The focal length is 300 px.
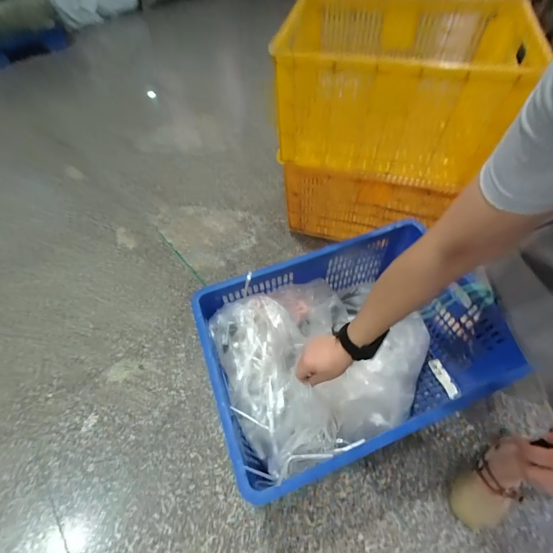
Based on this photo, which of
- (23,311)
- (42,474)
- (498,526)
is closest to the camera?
(498,526)

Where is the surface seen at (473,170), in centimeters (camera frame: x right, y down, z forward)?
(51.0, -27.3, 76.8)

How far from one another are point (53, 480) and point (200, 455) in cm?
36.7

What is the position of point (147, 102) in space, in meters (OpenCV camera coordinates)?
(-1.037, -1.401, 2.395)

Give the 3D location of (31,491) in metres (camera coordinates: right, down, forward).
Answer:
(-0.602, 0.527, 0.730)

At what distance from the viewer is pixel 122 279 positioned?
1077 mm

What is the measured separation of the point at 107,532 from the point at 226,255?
0.82 metres

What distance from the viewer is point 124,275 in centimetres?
108.8

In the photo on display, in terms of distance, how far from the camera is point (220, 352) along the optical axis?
0.65 m

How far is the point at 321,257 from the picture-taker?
0.73 meters

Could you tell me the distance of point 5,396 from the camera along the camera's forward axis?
876 mm

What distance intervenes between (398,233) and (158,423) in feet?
2.66

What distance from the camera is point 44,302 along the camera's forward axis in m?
1.06

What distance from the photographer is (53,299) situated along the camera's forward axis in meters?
1.06

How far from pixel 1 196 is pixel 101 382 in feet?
4.25

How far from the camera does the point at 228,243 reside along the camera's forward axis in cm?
115.0

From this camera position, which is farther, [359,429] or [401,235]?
[401,235]

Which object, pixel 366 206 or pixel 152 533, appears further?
pixel 366 206

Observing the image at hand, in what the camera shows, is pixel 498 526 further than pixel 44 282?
No

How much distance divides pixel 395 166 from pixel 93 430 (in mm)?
1096

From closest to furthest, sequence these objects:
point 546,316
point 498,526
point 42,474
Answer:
point 546,316, point 498,526, point 42,474

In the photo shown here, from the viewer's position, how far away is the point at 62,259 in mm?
1178

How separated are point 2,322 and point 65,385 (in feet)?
1.28
